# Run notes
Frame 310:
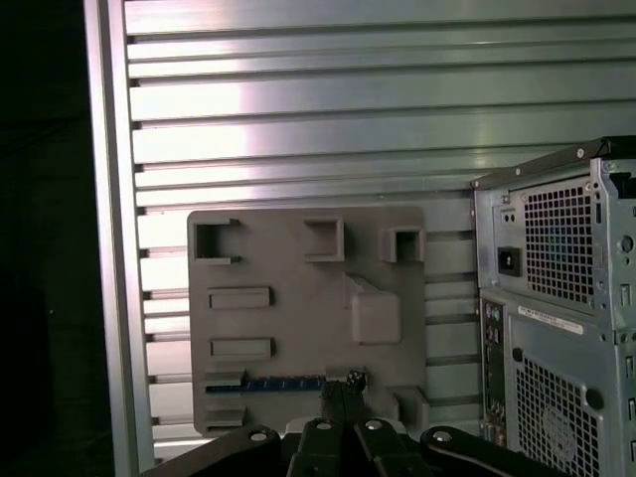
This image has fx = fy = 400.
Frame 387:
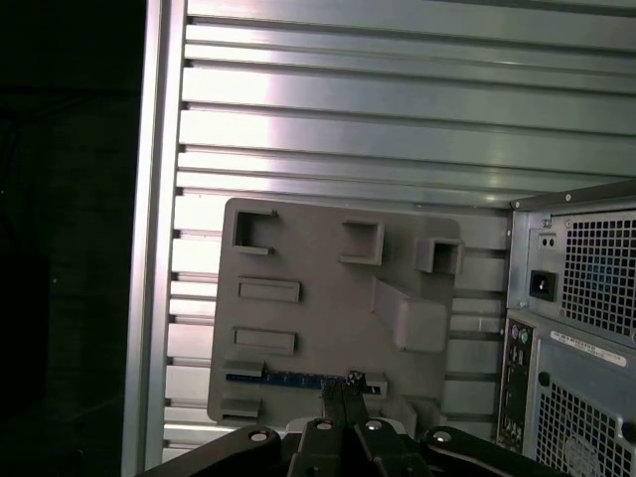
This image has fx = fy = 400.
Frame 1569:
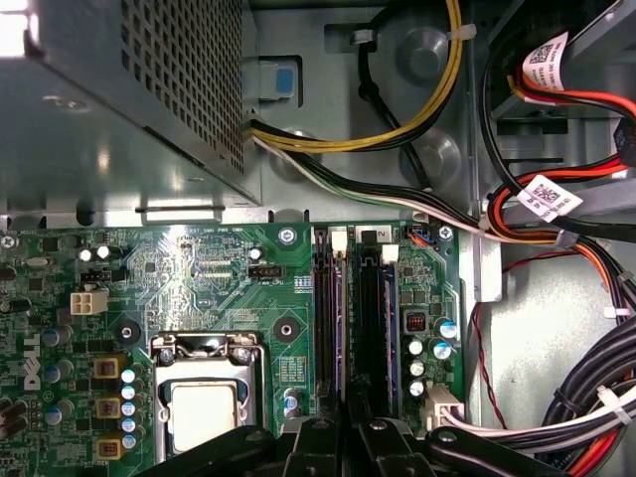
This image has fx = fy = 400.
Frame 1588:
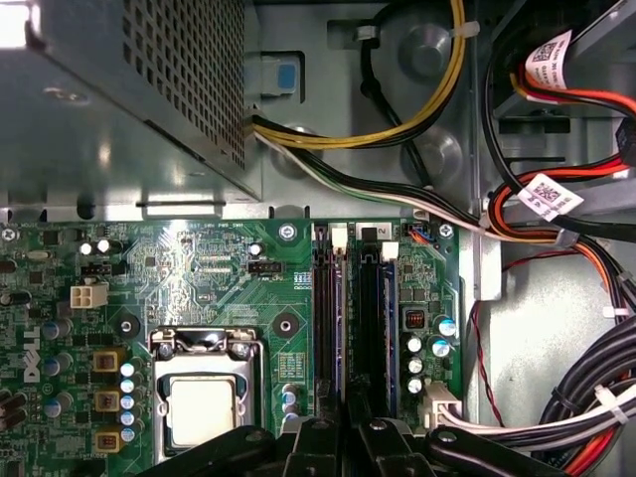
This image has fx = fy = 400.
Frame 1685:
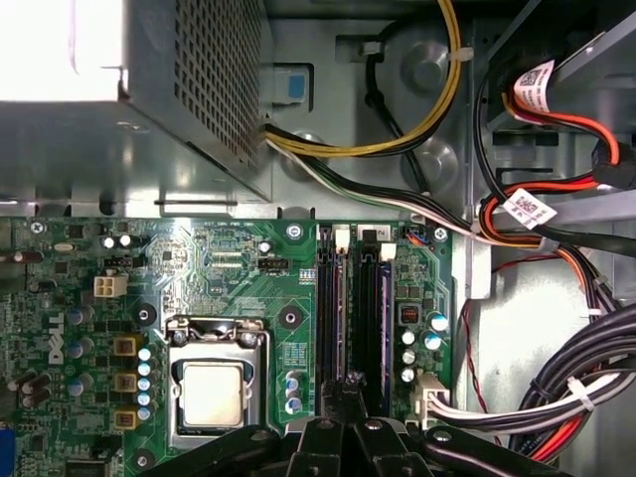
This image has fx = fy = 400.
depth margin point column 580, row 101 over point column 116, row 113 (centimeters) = 9
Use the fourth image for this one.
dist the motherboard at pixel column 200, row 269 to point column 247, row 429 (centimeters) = 10
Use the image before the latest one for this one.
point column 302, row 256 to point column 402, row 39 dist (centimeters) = 12
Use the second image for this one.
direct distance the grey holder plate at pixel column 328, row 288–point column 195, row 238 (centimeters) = 13
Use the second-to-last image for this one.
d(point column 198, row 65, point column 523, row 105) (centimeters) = 14
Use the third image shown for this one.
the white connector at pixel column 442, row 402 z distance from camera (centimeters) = 16
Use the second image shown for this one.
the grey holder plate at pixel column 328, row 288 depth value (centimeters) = 36
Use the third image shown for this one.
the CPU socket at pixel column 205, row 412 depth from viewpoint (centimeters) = 18
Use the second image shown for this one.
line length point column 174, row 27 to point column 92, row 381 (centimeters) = 113
